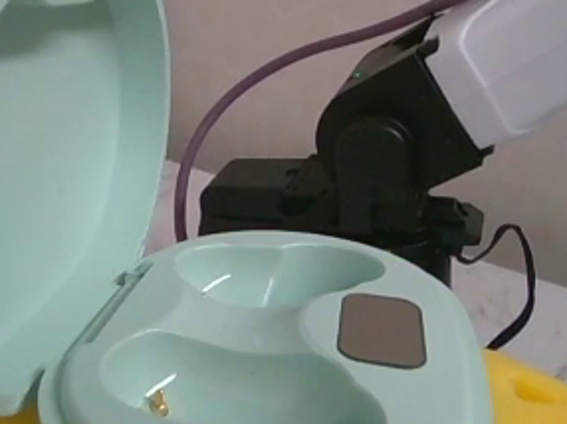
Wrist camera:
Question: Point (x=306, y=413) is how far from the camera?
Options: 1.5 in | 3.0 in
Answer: 3.0 in

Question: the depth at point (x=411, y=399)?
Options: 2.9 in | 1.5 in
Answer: 2.9 in

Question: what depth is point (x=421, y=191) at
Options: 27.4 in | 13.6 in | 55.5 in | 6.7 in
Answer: 13.6 in

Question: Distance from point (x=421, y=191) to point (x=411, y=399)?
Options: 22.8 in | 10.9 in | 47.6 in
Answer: 10.9 in

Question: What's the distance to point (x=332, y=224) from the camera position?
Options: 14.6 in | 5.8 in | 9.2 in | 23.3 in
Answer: 14.6 in

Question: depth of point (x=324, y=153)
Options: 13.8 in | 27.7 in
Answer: 13.8 in

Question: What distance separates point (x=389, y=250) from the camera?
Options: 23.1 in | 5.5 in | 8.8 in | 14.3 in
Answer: 14.3 in

